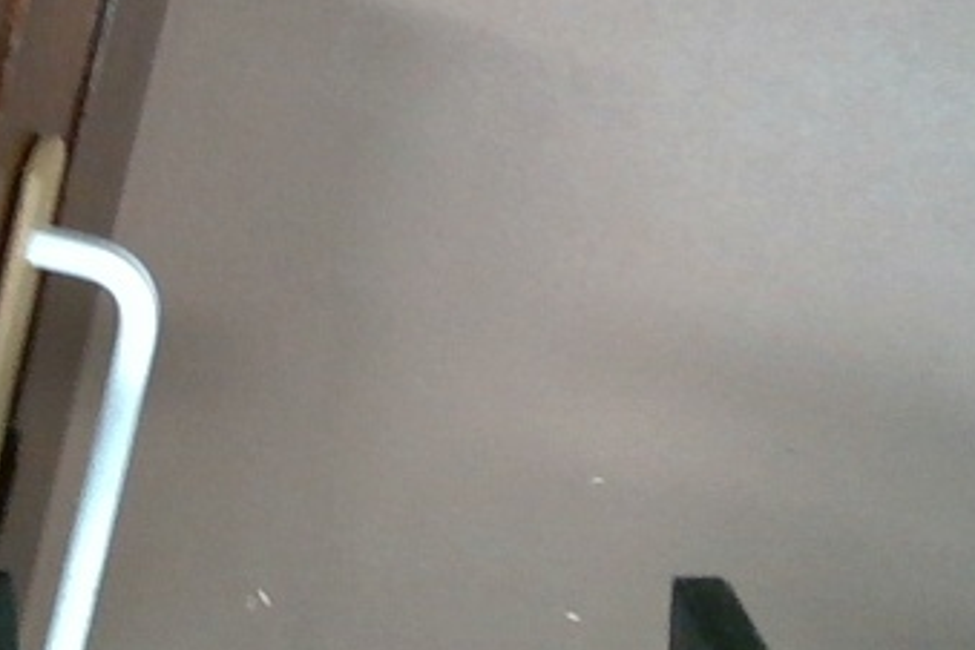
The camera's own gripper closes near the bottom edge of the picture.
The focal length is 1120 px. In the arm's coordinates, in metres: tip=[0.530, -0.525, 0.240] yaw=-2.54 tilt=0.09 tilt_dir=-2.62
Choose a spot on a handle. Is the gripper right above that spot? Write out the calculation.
Handle: pixel (53, 251)
Going straight down, the gripper lands at: (322, 320)
Error right in the image ≈ -0.060 m
Error up in the image ≈ 0.047 m
Image right, in the arm's axes = (cos(yaw), sin(yaw)) = (cos(-2.54), sin(-2.54)) = (-0.824, -0.566)
Image up, in the arm's axes = (-sin(yaw), cos(yaw)) = (0.566, -0.824)
Move = error right * image right + error up * image up = -0.060 * (-0.824, -0.566) + 0.047 * (0.566, -0.824) = (0.076, -0.005) m
New position = tip + move = (0.530, -0.525) + (0.076, -0.005) = (0.606, -0.530) m
Length of the move = sqrt(0.076^2 + (-0.005)^2) = 0.076 m
Lined up (within 0.02 m)? 0.076 >= 0.02, so no
